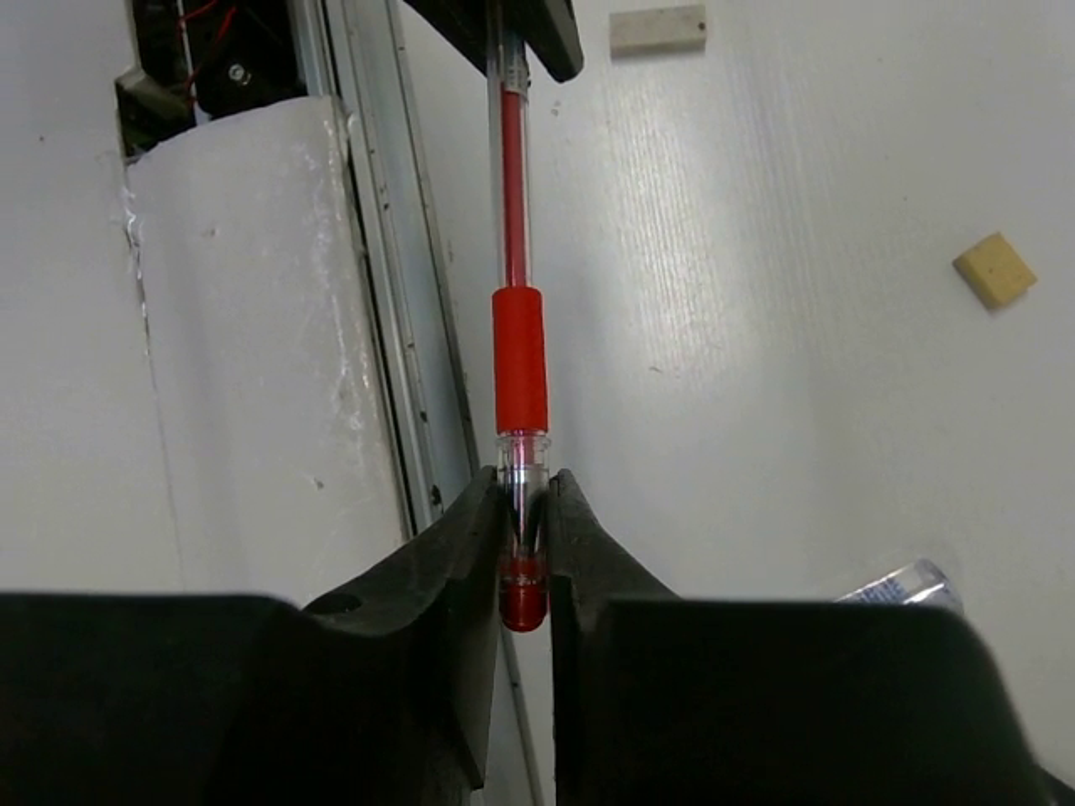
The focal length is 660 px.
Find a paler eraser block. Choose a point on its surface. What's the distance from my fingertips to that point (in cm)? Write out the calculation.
Where the fingertips would meet: pixel (526, 483), depth ≈ 14.9 cm
Paler eraser block: pixel (991, 267), depth ≈ 33.4 cm
Forward = object depth - fingertip depth = 33.4 - 14.9 = 18.5 cm
Right of the fingertips ≈ 23.1 cm
Down from the fingertips ≈ -8.6 cm
Straight-line distance = √(forward² + right² + down²) = √(18.5² + 23.1² + (-8.6)²) = 30.8 cm
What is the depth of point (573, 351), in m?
0.38
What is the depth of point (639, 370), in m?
0.37
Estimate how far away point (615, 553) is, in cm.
9.5
